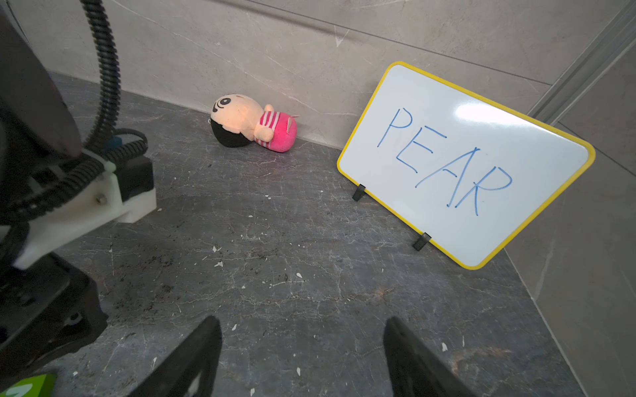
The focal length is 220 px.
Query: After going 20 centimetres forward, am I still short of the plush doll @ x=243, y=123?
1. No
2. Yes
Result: 2.
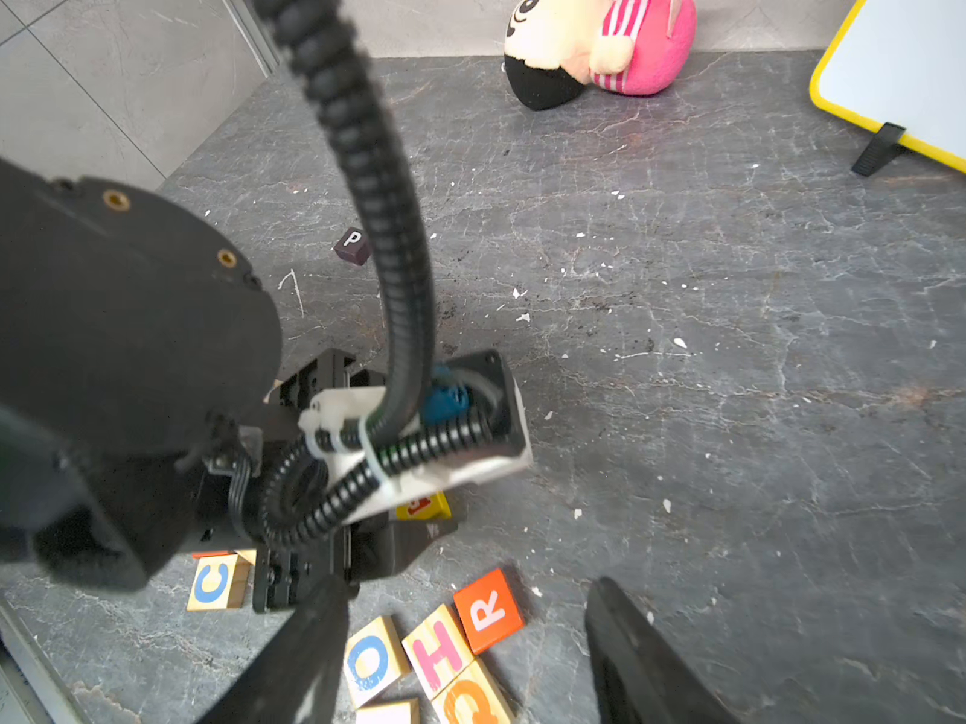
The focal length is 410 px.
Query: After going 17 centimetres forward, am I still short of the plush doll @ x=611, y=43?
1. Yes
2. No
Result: 1.
